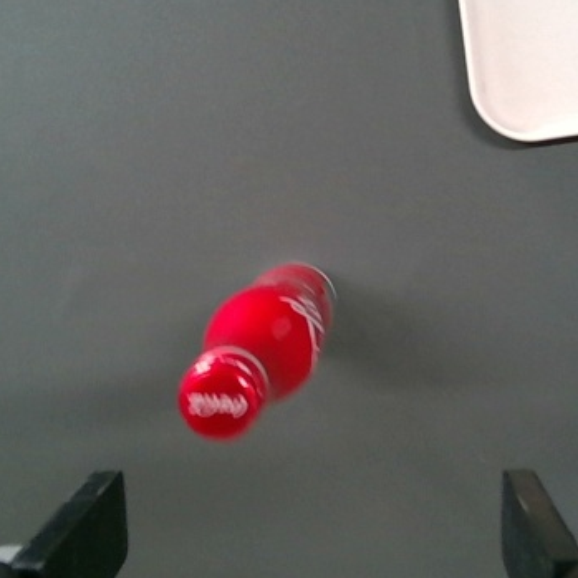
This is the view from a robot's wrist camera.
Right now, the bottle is 119 millimetres from the gripper tips.
